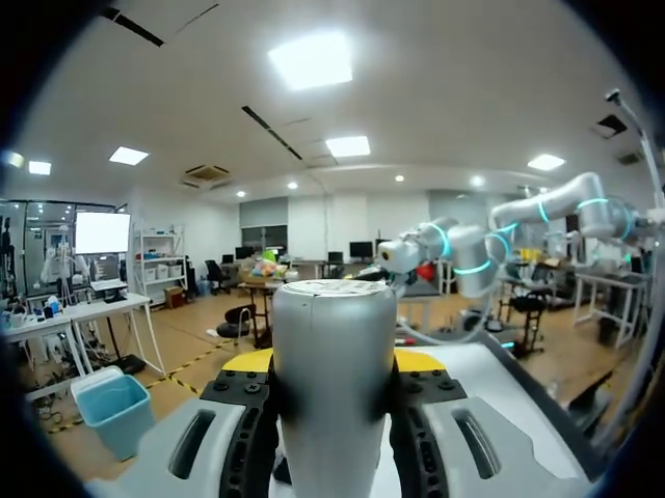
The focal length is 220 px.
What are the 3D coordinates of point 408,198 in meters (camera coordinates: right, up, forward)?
(1.678, 1.378, 4.885)

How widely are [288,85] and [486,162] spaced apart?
3524mm

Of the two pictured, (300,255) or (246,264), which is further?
(300,255)

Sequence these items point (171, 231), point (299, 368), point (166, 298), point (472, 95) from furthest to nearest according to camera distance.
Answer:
point (171, 231) → point (166, 298) → point (472, 95) → point (299, 368)

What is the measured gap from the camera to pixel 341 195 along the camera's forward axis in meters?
5.077

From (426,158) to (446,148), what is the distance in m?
0.489

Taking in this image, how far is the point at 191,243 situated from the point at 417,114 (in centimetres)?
508.4

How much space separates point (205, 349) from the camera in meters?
1.991

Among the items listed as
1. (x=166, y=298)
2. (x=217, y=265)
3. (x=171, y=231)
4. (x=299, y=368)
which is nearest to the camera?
(x=299, y=368)

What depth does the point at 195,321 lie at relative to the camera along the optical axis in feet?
9.219

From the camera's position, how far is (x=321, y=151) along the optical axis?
3.223 metres

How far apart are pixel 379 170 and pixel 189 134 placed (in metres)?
3.286

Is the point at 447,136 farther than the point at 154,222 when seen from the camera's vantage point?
No

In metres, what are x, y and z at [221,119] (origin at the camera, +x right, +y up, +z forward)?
(-1.357, 1.611, 1.946)

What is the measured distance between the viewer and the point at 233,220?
548.4 cm

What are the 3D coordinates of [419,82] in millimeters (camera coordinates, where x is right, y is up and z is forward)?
(782, 1678, 1507)

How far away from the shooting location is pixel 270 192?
4.931 metres

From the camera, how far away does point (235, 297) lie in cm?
450.0

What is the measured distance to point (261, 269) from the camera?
2207 mm

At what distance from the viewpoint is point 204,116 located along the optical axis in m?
1.779

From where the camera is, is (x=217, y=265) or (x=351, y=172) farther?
(x=217, y=265)

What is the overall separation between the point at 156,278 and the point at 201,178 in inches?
85.99

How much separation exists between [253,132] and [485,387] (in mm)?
3162
